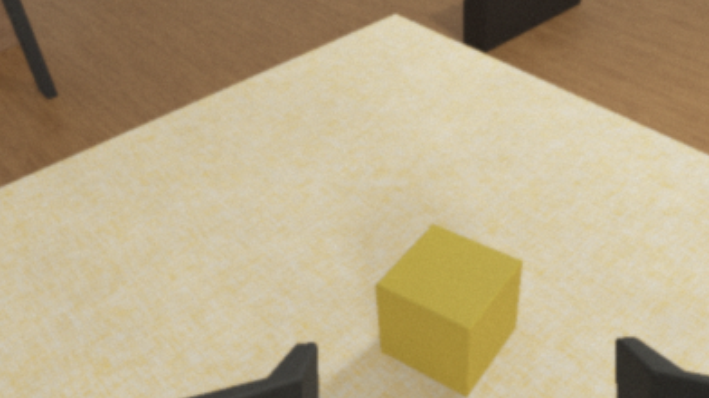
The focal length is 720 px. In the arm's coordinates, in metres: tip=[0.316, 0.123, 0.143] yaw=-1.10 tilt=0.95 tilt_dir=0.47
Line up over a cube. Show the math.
Cube: pixel (449, 308)
Going straight down, the gripper lands: below the image
Error right in the image ~ 0.005 m
Error up in the image ~ 0.146 m
Image right, in the arm's axes = (cos(yaw), sin(yaw)) = (cos(-1.10), sin(-1.10)) = (0.454, -0.891)
Image up, in the arm's axes = (-sin(yaw), cos(yaw)) = (0.891, 0.454)
Move = error right * image right + error up * image up = 0.005 * (0.454, -0.891) + 0.146 * (0.891, 0.454) = (0.132, 0.062) m
Target = tip + move = (0.316, 0.123) + (0.132, 0.062) = (0.448, 0.185) m
Distance to move = sqrt(0.132**2 + 0.062**2) = 0.146 m
Lined up to begin with (within 0.02 m)? 0.146 >= 0.02, so no
